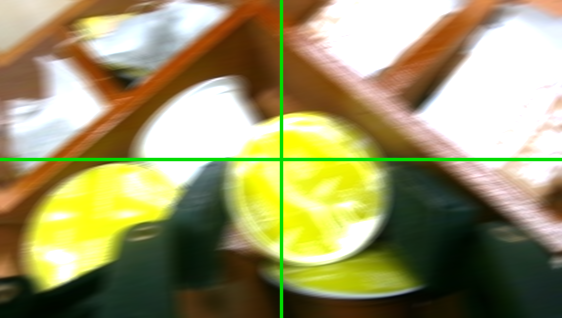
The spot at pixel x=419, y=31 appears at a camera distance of 11.3 centimeters.
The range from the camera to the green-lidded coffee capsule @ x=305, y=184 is 8.4 centimeters.
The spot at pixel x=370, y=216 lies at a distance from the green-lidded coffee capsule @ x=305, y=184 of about 2.0 centimeters.
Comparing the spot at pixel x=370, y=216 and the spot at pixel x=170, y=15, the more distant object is the spot at pixel x=170, y=15.
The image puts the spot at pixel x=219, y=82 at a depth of 10.8 centimeters.
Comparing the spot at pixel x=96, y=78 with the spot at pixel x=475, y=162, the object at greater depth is the spot at pixel x=96, y=78.
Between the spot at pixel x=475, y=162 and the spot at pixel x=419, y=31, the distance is 6.0 centimeters.
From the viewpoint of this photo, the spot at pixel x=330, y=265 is 8.6 centimeters away.
